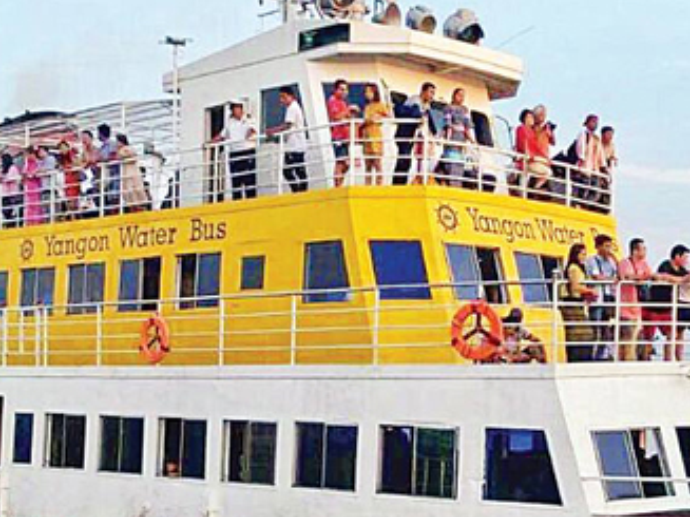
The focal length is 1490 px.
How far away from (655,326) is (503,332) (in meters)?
1.49

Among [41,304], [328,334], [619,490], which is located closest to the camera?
[619,490]

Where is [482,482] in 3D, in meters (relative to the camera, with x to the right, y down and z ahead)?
(1.30, 2.12, 14.08)

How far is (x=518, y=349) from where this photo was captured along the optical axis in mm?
14612

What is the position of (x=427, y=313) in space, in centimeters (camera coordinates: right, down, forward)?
(89, 59, 1605)

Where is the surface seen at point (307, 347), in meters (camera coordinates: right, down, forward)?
(-0.42, 0.97, 16.33)

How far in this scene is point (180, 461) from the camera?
1702 centimetres

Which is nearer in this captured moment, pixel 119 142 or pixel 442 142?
pixel 442 142

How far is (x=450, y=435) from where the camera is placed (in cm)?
1445

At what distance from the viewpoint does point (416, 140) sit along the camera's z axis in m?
16.0

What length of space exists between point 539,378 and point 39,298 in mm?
8912

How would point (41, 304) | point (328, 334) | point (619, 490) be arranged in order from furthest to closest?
point (41, 304), point (328, 334), point (619, 490)

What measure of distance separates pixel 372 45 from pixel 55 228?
5.32 metres

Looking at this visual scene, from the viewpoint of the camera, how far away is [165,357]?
58.9 feet

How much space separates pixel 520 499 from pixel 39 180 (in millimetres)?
10225

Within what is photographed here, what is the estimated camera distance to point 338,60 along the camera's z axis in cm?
1825

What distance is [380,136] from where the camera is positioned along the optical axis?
55.6 ft

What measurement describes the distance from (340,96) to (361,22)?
1233mm

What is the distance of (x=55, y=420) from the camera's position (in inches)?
737

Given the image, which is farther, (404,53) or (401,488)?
(404,53)

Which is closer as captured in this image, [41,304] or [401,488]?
[401,488]

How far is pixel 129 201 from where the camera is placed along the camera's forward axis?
1994 centimetres

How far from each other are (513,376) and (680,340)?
2.01 meters
